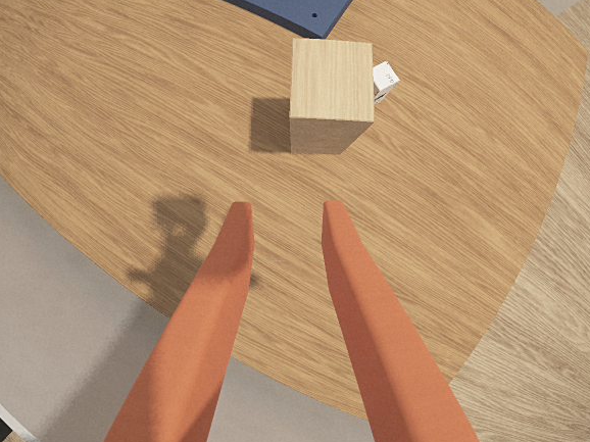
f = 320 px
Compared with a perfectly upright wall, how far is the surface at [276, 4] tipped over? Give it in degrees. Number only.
90
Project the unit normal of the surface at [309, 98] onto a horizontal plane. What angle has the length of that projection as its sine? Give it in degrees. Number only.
0
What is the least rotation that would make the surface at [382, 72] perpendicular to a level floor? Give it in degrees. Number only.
90
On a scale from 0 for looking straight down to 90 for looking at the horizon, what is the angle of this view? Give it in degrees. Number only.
4
